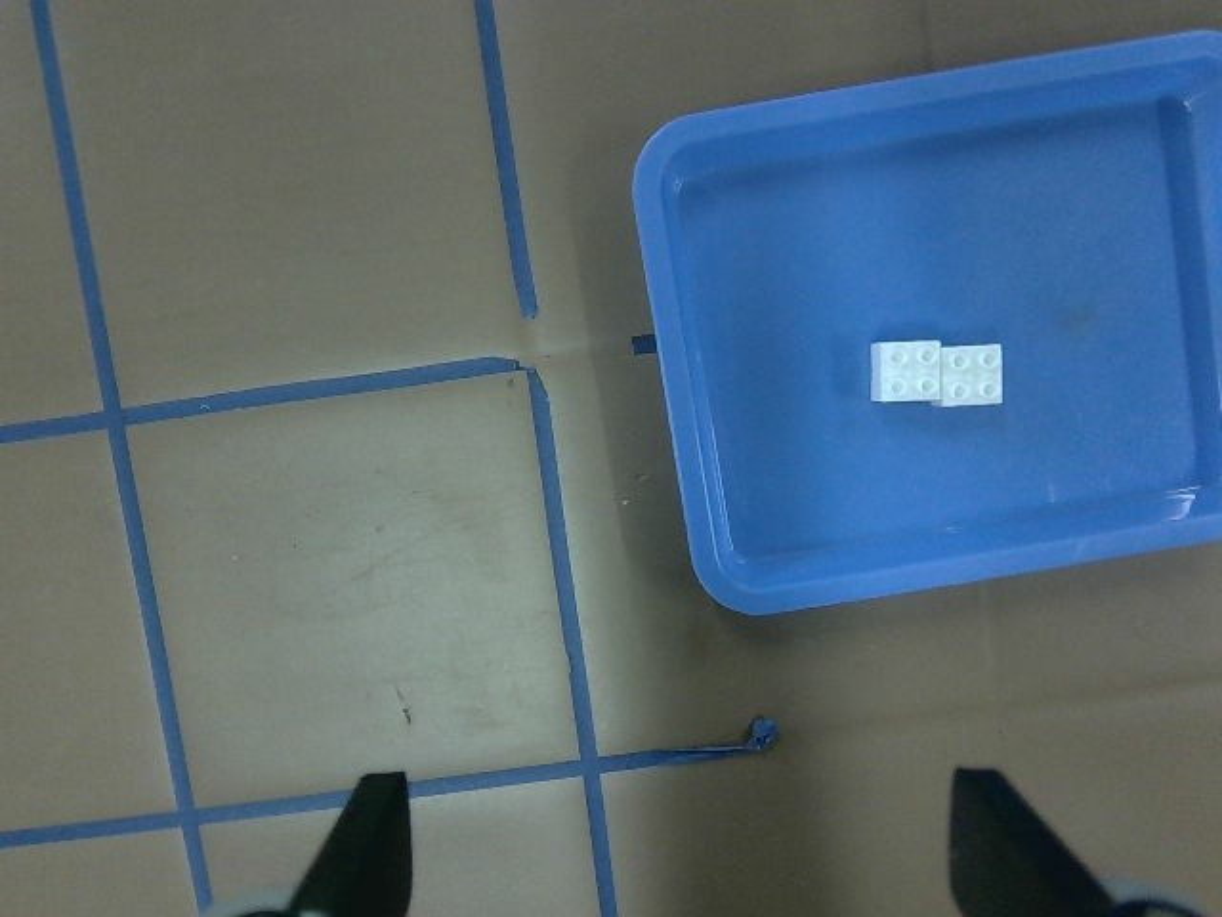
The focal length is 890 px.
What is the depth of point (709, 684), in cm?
51.6
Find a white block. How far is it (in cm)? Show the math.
Location: (905, 367)
Edges: (871, 371), (938, 371)
Apparent size = 938 - 871 = 67 px
Real size ≈ 3.5 cm
Distance from the camera = focal length × real size / apparent size = 890 × 3.5 / 67 = 46.5 cm
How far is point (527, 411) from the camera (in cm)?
50.1
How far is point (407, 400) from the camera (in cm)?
50.0
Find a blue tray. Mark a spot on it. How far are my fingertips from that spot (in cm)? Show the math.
Where the fingertips would meet: at (684, 779), depth ≈ 16.0 cm
Blue tray: at (1028, 205), depth ≈ 48.8 cm
Ahead = object depth - fingertip depth = 48.8 - 16.0 = 32.8 cm
Right of the fingertips ≈ 21.5 cm
Down from the fingertips ≈ -19.9 cm
Distance = √(ahead² + right² + down²) = √(32.8² + 21.5² + (-19.9)²) = 44.0 cm
